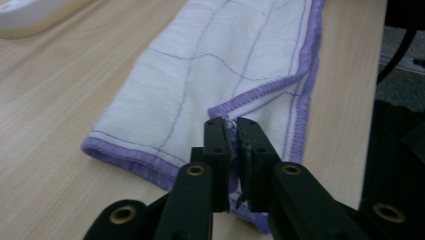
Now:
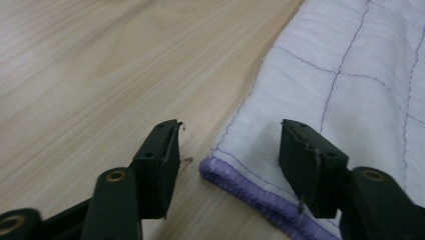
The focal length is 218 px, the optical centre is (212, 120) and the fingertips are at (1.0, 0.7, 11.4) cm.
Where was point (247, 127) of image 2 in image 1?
[116, 108]
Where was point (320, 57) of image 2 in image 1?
[181, 50]
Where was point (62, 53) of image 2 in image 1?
out of view
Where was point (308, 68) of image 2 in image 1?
[172, 60]
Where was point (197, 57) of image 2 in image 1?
[93, 71]
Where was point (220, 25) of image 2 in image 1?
[113, 43]
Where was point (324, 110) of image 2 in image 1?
[185, 88]
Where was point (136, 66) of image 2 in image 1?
[41, 88]
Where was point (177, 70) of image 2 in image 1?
[75, 84]
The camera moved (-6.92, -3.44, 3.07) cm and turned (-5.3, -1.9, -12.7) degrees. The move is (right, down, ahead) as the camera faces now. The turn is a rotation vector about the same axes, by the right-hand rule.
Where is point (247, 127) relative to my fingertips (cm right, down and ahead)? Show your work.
In image 1: (116, 108)
Lens distortion: small
With the camera's turn undone = (116, 108) rotated by (5.3, 1.9, 12.7) degrees = (130, 68)
Disparity in x = 130 − 247 = -117 px
Pixels from centre = 130 − 212 = -82 px
Depth = (focal length × move right − pixels from centre × move ahead) / disparity = (218 × (-6.92) − (-82) × 3.07) / (-117) = (-1508.56 − (-251.74)) / (-117) = -1256.82 / (-117) = 10.7 cm
Right of the camera = (x − centre x) × depth / focal length = (247 − 212) × 10.7 / 218 = 1.7 cm
Down from the camera = (y − centre y) × depth / focal length = (127 − 120) × 10.7 / 218 = 0.3 cm
Offset = (right, down, depth) − fingertips = (1.7, 0.3, 10.7) − (1.0, 0.7, 11.4) = (0.7, -0.4, -0.7) cm
Between the fingers? yes
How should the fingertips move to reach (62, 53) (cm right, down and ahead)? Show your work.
In image 1: out of view, so can't triangulate
Estimated depth ≈ 13.9 cm
Right of the camera = (x − centre x) × depth / focal length = (62 − 212) × 13.9 / 218 = -9.6 cm
Down from the camera = (y − centre y) × depth / focal length = (53 − 120) × 13.9 / 218 = -4.3 cm
Offset = (right, down, depth) − fingertips = (-9.6, -4.3, 13.9) − (1.0, 0.7, 11.4) = (-10.6, -5.0, 2.5) cm
Between the fingers? no
